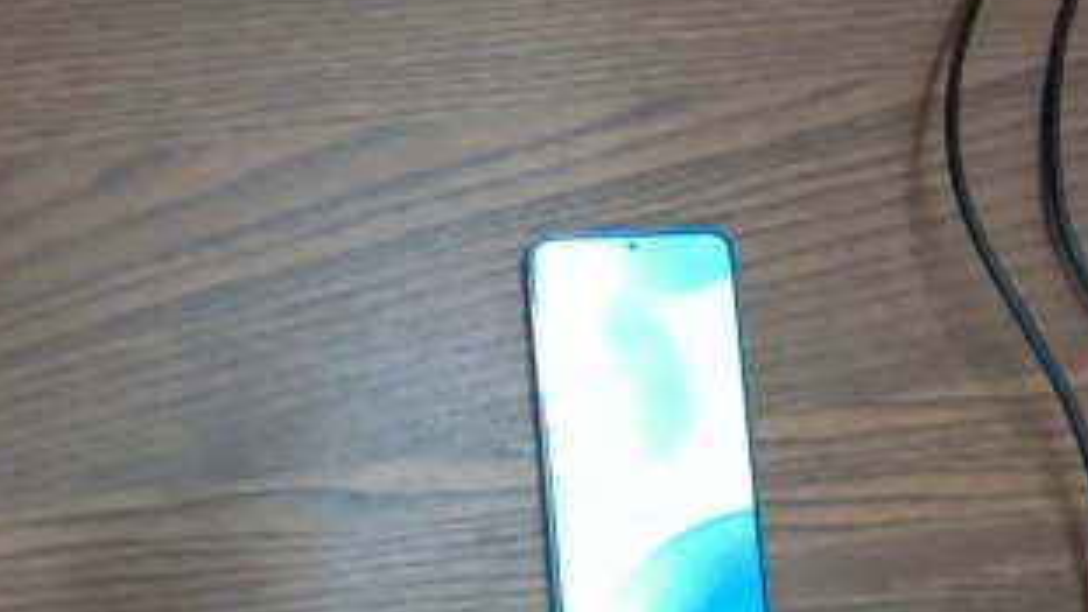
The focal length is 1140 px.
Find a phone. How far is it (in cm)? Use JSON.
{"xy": [634, 292], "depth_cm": 40.2}
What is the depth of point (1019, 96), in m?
0.434
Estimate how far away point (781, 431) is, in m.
0.412
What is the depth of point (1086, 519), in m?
0.424
